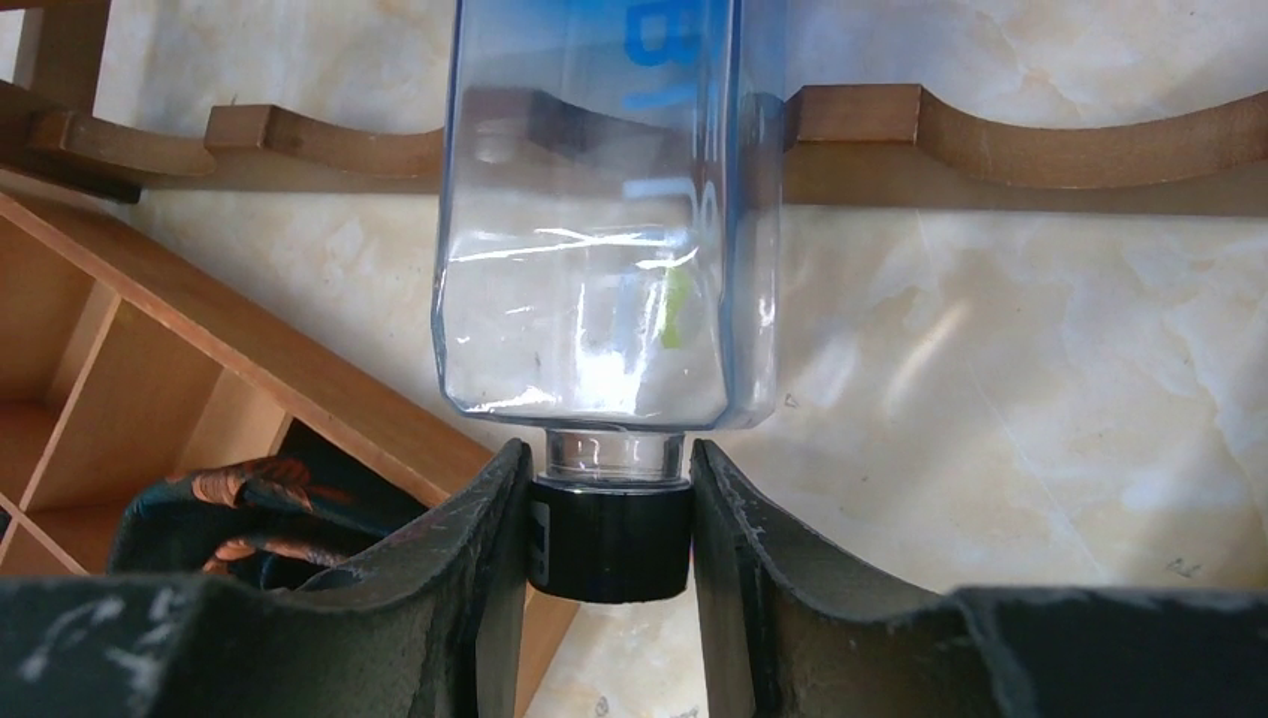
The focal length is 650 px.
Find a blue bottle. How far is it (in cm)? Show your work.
Location: (609, 258)
Endpoints: (436, 291), (775, 304)
Span in pixels = √((775 − 436)² + (304 − 291)²) = 339 px
True span ≈ 6.6 cm
Depth = focal length × true span ÷ span in pixels = 650 × 6.6 ÷ 339 = 12.7 cm
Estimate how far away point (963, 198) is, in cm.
17.3
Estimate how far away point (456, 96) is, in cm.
12.2
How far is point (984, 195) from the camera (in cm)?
17.1
